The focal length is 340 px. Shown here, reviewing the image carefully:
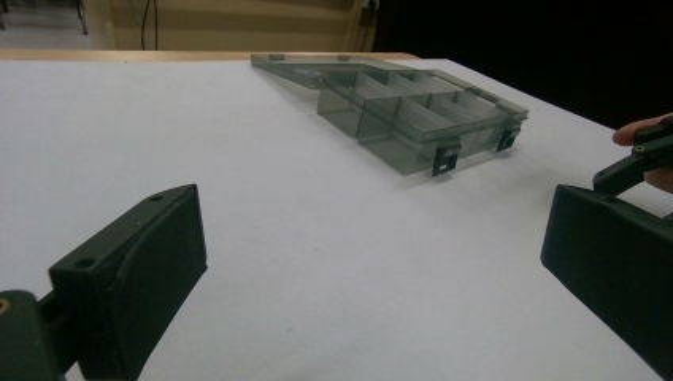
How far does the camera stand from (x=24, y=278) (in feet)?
0.479

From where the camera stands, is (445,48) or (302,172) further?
(445,48)

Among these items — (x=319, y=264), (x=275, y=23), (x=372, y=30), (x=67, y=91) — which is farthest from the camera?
(x=372, y=30)

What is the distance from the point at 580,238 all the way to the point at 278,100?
314mm

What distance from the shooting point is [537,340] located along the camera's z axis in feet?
0.572

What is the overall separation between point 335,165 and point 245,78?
7.30 inches

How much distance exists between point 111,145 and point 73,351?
0.719 ft

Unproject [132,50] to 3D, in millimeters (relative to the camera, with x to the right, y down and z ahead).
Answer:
(-798, -550, 1344)

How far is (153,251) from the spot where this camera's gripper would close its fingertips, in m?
0.065

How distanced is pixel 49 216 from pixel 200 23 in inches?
57.98

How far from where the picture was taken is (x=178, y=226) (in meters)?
0.079

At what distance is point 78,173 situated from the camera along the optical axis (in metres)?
0.206

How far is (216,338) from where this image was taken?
14.2 centimetres

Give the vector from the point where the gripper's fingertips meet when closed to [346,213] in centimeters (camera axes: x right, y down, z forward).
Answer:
(-0.3, 0.9, 11.5)

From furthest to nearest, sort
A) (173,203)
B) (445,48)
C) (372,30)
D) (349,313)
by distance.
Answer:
(372,30) → (445,48) → (349,313) → (173,203)

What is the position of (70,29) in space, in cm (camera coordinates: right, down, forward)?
(-179.5, -108.9, 231.5)

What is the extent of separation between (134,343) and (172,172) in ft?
0.598

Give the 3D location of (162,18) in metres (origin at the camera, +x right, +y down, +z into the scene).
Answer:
(-0.669, -0.666, 1.324)

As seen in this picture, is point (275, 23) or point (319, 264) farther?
point (275, 23)

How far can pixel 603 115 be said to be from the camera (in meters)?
0.867

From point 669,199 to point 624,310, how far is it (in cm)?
39.2

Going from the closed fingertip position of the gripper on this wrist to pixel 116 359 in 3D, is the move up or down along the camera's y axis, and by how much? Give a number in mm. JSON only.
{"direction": "down", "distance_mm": 22}

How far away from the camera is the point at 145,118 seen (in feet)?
0.900

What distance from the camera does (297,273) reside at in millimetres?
178

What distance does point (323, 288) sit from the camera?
17.4 centimetres

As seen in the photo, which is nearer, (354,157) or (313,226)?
(313,226)

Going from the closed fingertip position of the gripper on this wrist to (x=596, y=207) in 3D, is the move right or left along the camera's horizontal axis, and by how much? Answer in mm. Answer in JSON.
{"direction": "right", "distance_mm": 50}
